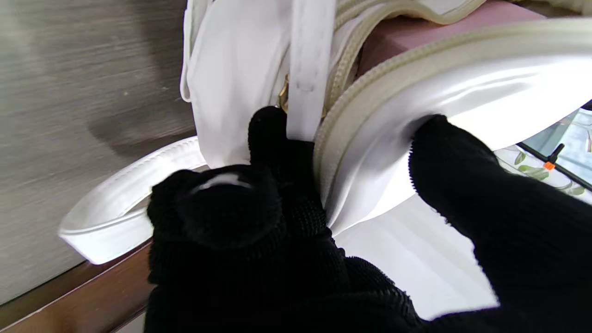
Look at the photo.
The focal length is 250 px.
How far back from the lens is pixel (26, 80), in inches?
3.7 inches
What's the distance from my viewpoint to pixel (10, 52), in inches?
3.3 inches
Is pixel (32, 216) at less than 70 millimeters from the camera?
nope
